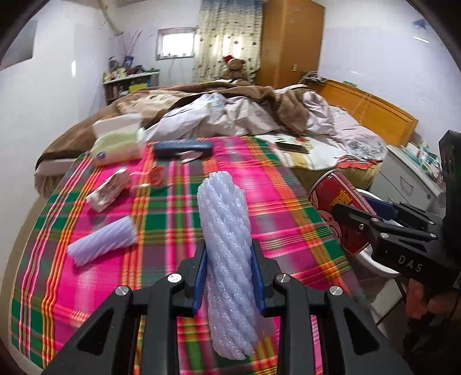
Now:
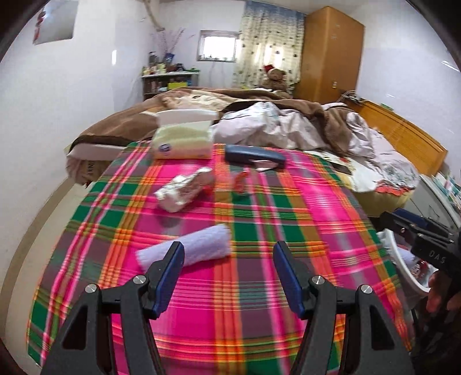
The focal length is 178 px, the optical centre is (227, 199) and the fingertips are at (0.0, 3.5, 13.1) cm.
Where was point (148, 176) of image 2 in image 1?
[89, 183]
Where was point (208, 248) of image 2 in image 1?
[115, 239]
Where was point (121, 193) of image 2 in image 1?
[67, 201]
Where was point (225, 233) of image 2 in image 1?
[130, 225]
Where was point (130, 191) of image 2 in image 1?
[74, 198]
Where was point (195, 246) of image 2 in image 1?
[103, 238]
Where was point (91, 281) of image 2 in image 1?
[45, 274]
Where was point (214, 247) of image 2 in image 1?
[120, 237]
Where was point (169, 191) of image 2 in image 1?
[92, 194]
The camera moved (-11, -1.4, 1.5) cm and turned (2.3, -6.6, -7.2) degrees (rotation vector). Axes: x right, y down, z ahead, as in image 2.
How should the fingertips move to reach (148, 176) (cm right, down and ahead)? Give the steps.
Same point in image 1: (89, 183)
Lens distortion: too large to triangulate
Estimated depth ≈ 32.7 cm
Right of the camera ≈ -15.7 cm
Down from the camera ≈ -4.7 cm
Offset = (right, down, depth) − fingertips = (-15.7, -4.7, 32.7) − (0.0, 3.5, 13.1) = (-15.7, -8.2, 19.6) cm
Between the fingers? no
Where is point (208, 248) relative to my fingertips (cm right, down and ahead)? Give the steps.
Same point in image 1: (115, 239)
Lens distortion: too large to triangulate
Estimated depth ≈ 20.0 cm
Right of the camera = (x − centre x) × depth ÷ focal length = (208 − 227) × 20.0 ÷ 178 = -2.1 cm
Down from the camera = (y − centre y) × depth ÷ focal length = (248 − 199) × 20.0 ÷ 178 = 5.5 cm
Offset = (right, down, depth) − fingertips = (-2.1, 5.5, 20.0) − (0.0, 3.5, 13.1) = (-2.1, 2.0, 6.9) cm
Between the fingers? no
